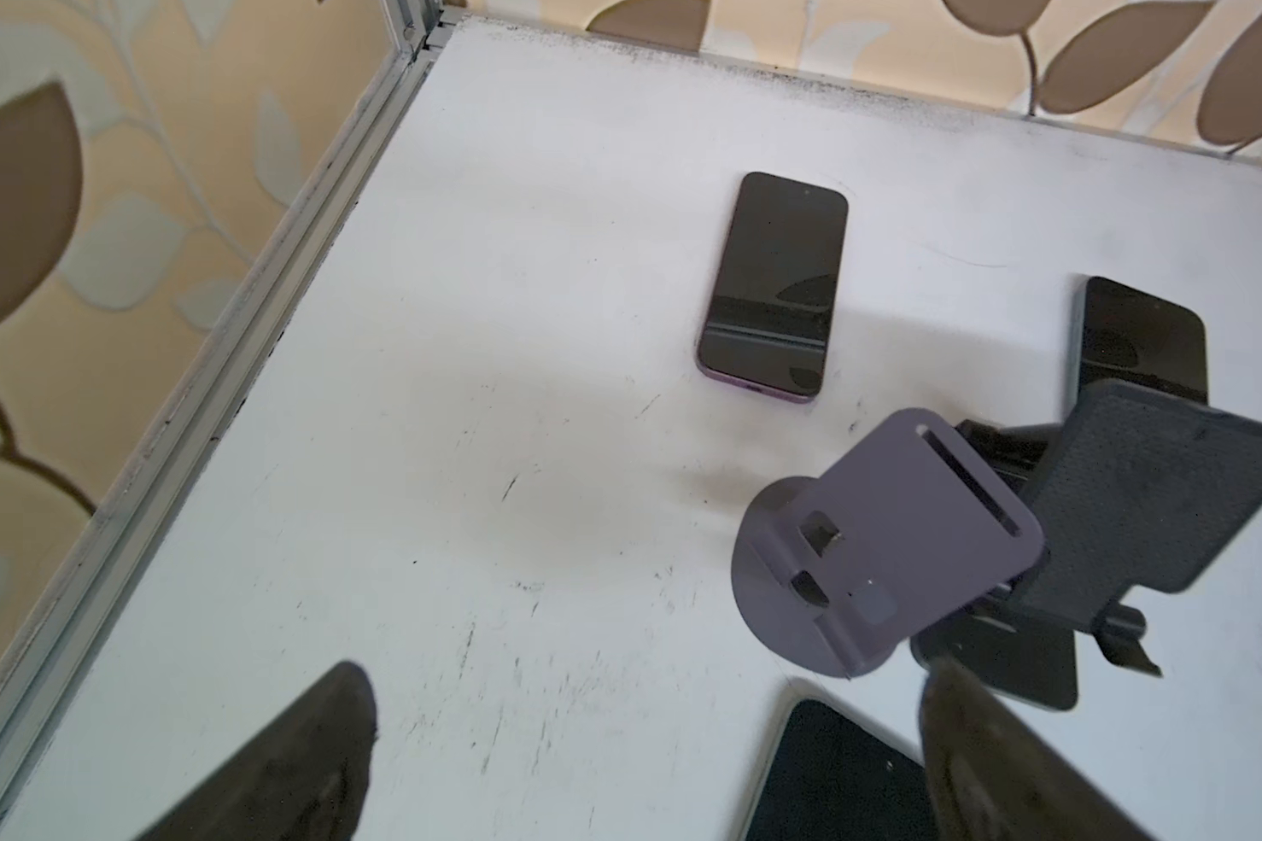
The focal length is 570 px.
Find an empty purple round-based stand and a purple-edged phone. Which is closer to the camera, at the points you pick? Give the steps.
Empty purple round-based stand: pixel (896, 533), depth ≈ 19.9 cm
Purple-edged phone: pixel (772, 287), depth ≈ 33.8 cm
Comparison: 19.9 < 33.8
Closer to the camera: empty purple round-based stand
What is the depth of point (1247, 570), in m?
0.285
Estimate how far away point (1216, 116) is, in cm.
44.0
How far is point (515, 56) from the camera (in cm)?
43.1
